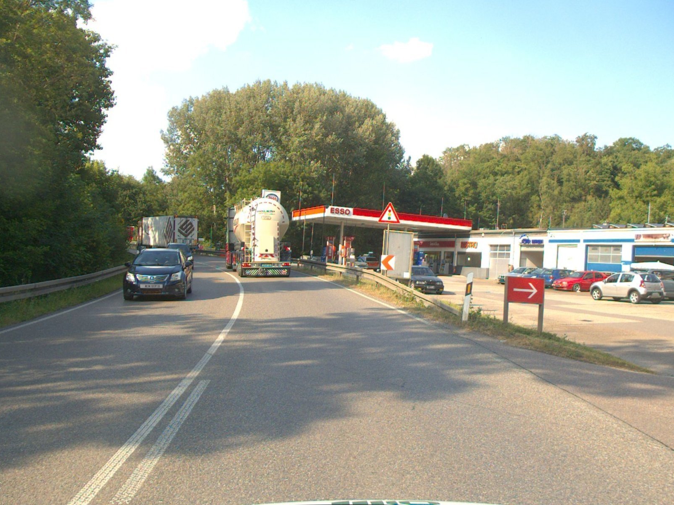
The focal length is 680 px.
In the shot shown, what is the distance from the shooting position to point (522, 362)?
947cm

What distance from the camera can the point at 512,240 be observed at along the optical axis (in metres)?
60.5

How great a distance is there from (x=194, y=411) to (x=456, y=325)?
8303mm

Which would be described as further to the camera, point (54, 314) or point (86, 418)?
point (54, 314)

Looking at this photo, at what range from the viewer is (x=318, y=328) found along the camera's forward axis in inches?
519

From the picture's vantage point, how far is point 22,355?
9.84m

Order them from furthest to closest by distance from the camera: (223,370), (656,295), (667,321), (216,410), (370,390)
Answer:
(656,295), (667,321), (223,370), (370,390), (216,410)

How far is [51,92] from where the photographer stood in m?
42.9

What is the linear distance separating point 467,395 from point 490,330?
614 cm

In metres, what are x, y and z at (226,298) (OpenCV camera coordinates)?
(-3.39, 1.35, 20.92)

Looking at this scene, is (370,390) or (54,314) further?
(54,314)

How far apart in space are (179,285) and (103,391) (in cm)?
1323

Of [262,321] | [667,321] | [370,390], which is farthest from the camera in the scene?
[667,321]

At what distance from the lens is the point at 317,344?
10.9 meters

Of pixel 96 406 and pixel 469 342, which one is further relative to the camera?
pixel 469 342

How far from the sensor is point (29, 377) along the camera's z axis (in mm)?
8240

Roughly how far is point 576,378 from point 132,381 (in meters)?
5.42

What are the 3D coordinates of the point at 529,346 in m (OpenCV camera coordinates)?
(3.40, 1.59, 11.98)

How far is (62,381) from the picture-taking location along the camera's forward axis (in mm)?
7985

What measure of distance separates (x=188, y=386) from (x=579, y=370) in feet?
17.4

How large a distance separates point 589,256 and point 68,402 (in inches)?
1981

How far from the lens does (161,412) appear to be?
639 cm

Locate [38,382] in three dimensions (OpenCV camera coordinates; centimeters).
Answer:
(-340, 142, 782)
